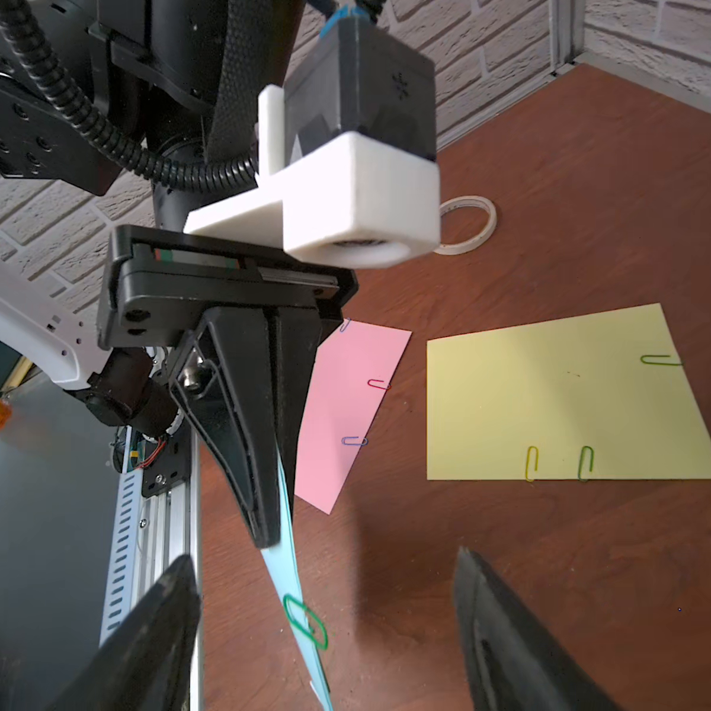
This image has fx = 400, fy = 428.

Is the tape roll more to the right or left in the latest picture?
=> Right
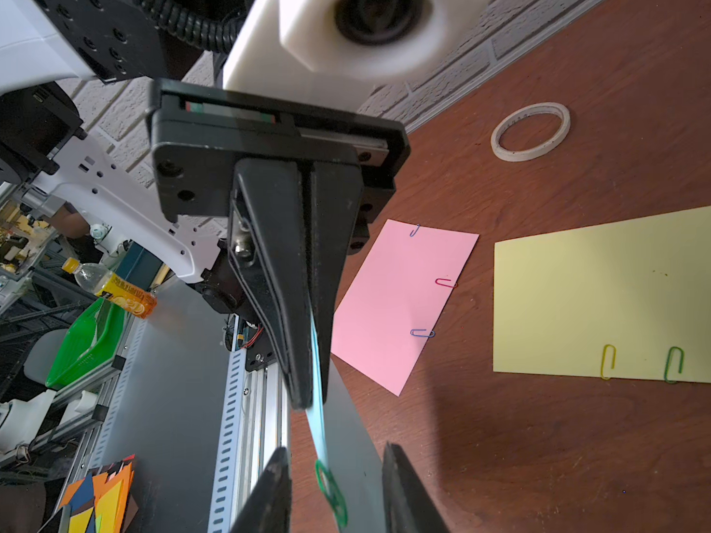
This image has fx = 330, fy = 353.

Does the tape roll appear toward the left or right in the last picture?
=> Right
